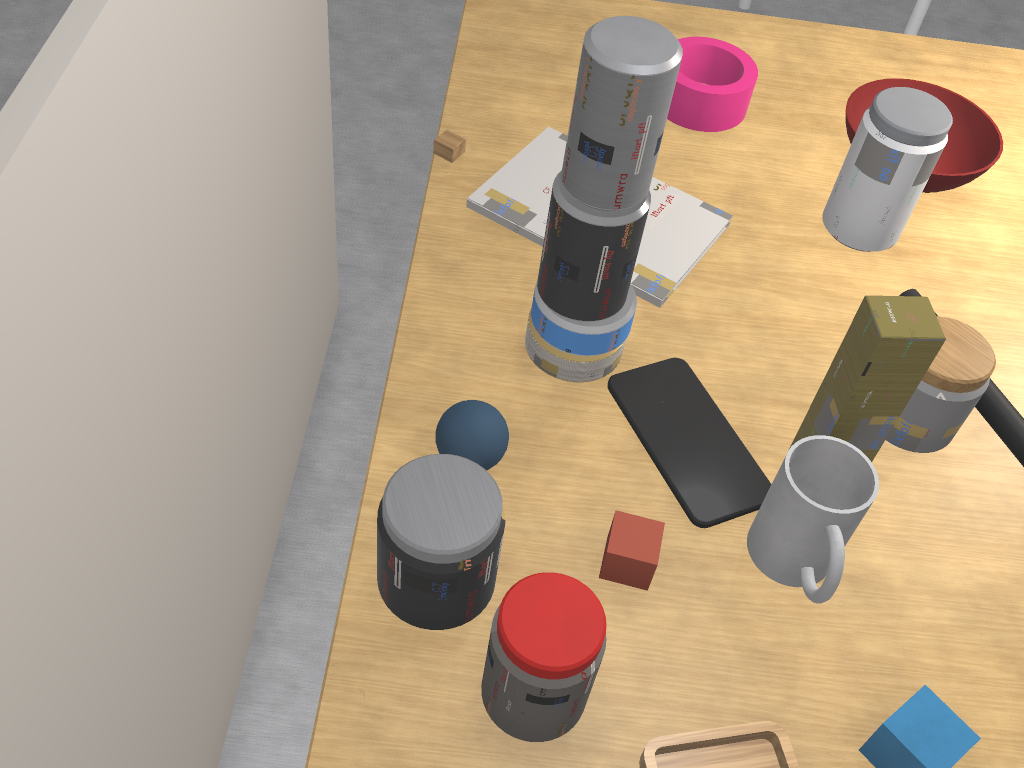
Guess how far the jar @ <543, 656> is from the lens.

Approximately 63.0 cm

Less than 60 cm between the lens and the can @ <588, 256>?

Nope

Next: the phone @ <690, 442> or the surface at <16, 323>, which is closer to the camera?

The surface at <16, 323>

The surface at <243, 650> is it farther from camera than the box @ <875, 371>?

Yep

Compute the depth difference, the surface at <219, 370> minus the surface at <638, 432>.

Approximately 18.6 cm

Which object, the surface at <506, 709> or the surface at <483, 425>, has more distance to the camera?

The surface at <483, 425>

Now find how far the can @ <588, 256> is from the surface at <638, 432>.

Approximately 16.0 cm

